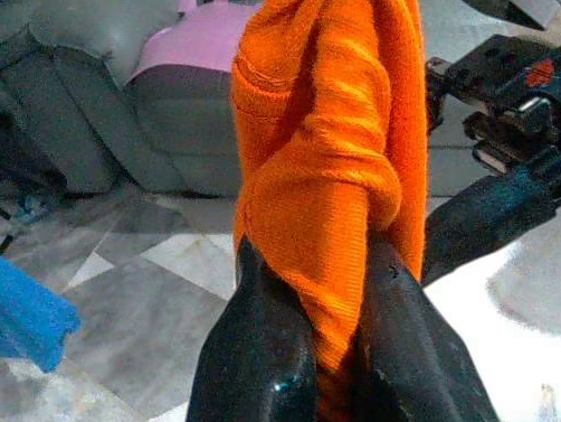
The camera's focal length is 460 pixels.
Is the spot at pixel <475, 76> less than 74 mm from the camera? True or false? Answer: False
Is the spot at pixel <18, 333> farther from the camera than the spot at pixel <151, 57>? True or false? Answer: False
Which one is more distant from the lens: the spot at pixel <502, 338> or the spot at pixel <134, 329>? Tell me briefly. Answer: Farther: the spot at pixel <134, 329>
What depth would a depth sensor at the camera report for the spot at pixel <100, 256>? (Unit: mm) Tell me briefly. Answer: Estimated at 1226 mm.
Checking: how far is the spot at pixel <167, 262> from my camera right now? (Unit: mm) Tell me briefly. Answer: The spot at pixel <167, 262> sits about 1171 mm away.
